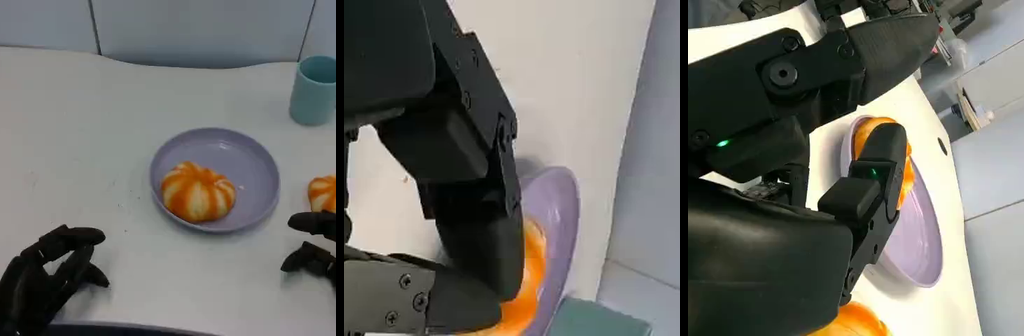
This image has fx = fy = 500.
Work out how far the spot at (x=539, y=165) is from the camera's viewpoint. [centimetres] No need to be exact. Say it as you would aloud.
Forty centimetres
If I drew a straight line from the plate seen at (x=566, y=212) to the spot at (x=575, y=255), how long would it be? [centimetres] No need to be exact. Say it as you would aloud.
Seventeen centimetres
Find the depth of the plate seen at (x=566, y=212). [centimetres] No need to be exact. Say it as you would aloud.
Forty-two centimetres
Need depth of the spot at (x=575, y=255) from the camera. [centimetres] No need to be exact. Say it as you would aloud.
Fifty-eight centimetres
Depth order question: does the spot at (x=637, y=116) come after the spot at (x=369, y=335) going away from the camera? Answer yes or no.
Yes
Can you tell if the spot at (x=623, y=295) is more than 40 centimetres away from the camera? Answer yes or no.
Yes
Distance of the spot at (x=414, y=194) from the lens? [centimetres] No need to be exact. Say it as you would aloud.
Twenty-five centimetres
